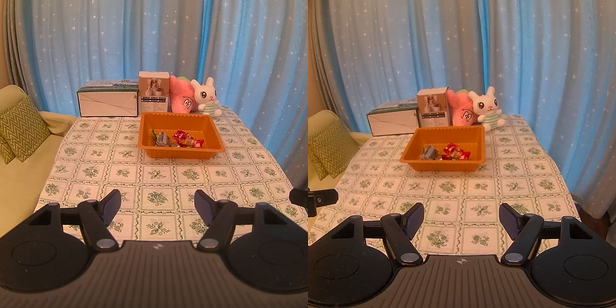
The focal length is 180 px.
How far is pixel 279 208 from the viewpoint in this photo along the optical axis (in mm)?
415

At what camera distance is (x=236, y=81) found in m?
0.902

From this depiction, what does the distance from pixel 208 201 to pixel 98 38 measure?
111.3 cm

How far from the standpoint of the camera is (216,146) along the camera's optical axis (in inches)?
22.35

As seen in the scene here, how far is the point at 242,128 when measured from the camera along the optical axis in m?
0.754

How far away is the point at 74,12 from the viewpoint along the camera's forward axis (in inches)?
30.61

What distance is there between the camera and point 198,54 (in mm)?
806

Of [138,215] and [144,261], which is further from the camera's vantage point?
[138,215]

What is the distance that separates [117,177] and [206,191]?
26.0 cm

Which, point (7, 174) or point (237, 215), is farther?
point (7, 174)

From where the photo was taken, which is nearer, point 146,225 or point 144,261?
point 144,261

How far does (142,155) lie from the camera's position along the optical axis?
1.931ft

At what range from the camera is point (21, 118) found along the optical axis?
0.984 m

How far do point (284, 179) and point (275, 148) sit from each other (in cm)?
78.2

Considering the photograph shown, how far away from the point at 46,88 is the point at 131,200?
1.269 meters

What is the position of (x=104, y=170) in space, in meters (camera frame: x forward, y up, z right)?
(0.527, -0.050, -0.151)

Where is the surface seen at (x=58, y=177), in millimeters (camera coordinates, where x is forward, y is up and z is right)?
(487, -74, -295)

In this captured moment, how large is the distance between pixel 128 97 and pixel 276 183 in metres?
0.673

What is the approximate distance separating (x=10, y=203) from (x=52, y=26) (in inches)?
46.79

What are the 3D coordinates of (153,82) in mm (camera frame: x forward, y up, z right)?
(711, 303, -4)

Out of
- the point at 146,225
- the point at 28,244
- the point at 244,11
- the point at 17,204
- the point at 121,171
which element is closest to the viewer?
the point at 28,244

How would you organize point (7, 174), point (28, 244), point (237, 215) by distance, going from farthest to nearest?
point (7, 174) > point (237, 215) > point (28, 244)

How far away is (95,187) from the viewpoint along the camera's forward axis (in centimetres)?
47.5
